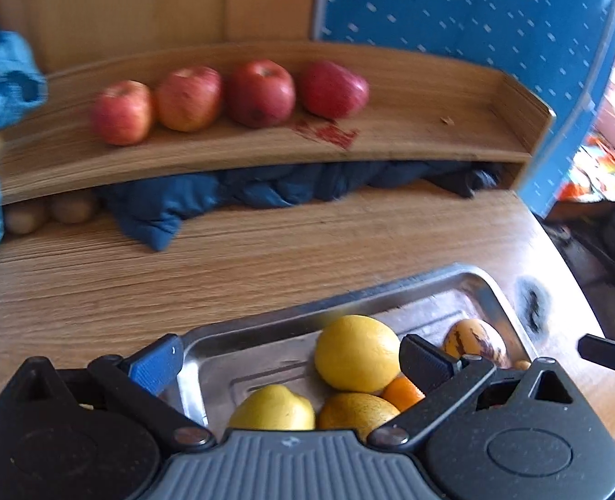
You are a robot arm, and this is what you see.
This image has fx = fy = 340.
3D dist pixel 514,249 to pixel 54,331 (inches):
19
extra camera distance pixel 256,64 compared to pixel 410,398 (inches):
3
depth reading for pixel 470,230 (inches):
14
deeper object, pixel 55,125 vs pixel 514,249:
pixel 514,249
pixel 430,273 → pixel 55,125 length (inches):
17
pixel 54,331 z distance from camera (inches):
9
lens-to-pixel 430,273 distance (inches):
12
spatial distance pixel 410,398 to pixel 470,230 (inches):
9
